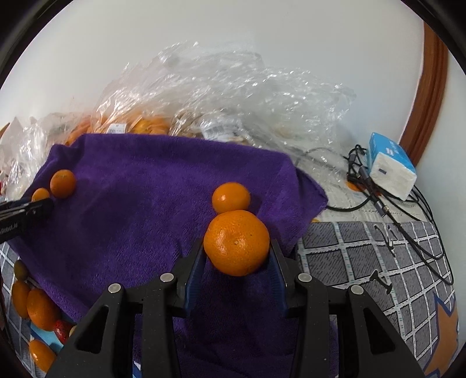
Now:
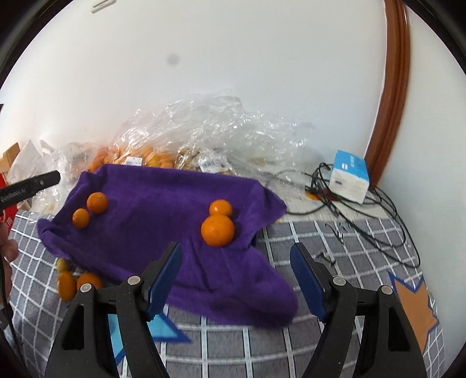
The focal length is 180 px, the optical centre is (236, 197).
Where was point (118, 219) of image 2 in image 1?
[83, 206]
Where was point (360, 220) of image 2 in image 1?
[406, 222]
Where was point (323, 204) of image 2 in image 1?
[367, 198]
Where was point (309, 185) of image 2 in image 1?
[347, 170]
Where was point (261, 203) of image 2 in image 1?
[295, 191]
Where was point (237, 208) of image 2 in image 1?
[257, 197]
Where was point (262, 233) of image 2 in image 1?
[295, 239]
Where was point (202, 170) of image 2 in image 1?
[206, 138]
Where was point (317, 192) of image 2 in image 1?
[357, 181]
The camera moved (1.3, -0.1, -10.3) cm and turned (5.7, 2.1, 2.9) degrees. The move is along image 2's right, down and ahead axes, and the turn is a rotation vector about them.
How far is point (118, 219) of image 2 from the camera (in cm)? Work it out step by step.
In image 1: (83, 206)
Lens distortion: too large to triangulate
Estimated depth ≈ 24.3 cm
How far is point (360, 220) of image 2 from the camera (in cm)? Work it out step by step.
In image 1: (406, 222)
Lens distortion: too large to triangulate
Estimated depth ≈ 28.6 cm
